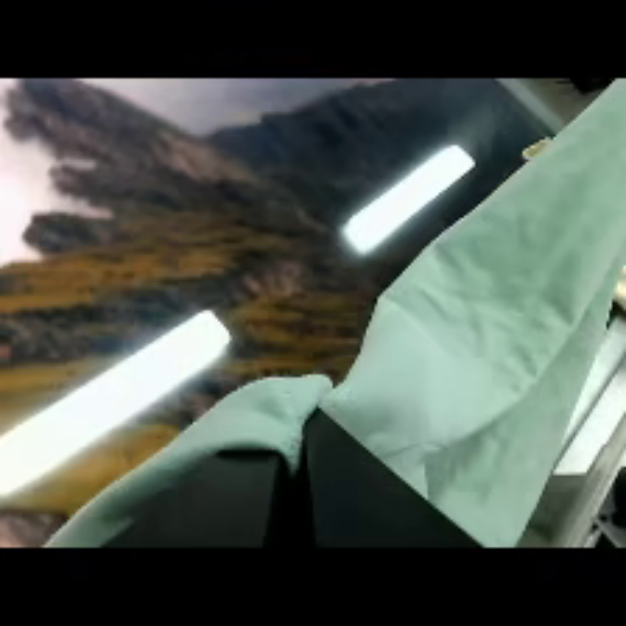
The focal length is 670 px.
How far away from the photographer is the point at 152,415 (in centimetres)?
64.7

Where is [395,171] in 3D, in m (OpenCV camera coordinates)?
(0.146, -0.214, 0.946)

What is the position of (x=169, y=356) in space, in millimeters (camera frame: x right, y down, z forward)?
(-125, 33, 684)

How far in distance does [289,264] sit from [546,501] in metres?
0.401

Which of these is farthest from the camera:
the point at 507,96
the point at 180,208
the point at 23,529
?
the point at 507,96

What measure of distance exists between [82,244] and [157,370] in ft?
0.526

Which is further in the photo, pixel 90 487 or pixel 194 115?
pixel 194 115

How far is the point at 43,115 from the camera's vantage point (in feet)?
2.504

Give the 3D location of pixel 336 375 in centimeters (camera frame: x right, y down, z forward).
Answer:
(5.0, 5.8, 75.0)

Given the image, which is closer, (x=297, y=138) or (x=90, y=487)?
(x=90, y=487)

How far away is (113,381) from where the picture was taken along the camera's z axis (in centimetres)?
65.0

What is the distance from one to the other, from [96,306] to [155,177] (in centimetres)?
19.1

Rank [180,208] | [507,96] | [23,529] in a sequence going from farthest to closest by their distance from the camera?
[507,96] > [180,208] > [23,529]

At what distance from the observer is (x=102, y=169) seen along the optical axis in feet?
2.496

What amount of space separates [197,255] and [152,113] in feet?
0.681

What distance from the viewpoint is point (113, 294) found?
2.274 ft

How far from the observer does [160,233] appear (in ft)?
2.462

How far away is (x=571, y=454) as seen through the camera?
0.810 m

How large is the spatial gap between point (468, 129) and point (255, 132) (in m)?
0.369

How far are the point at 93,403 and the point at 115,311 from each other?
10.3 centimetres

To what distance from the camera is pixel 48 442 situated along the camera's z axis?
1.975 feet

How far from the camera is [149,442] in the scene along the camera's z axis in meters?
0.634

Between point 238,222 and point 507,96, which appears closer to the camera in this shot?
point 238,222
